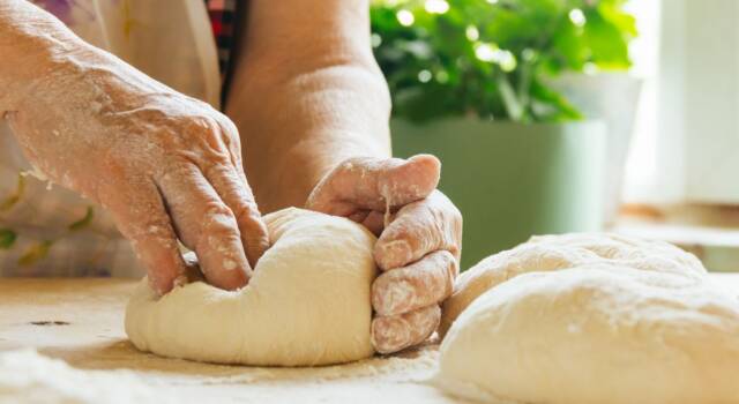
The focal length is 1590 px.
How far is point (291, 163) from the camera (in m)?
1.191
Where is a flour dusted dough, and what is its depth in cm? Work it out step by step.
Pixel: (274, 301)
Endpoints: (133, 341), (375, 271)
Apparent size = sqrt((375 - 133)^2 + (341 - 271)^2) = 252 px
Actual size ≈ 14.2 cm
Distance from the camera = focal length * actual size / apparent size = 1590 * 14.2 / 252 = 89.6 cm
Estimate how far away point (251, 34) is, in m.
1.319
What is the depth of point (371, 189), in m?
0.969
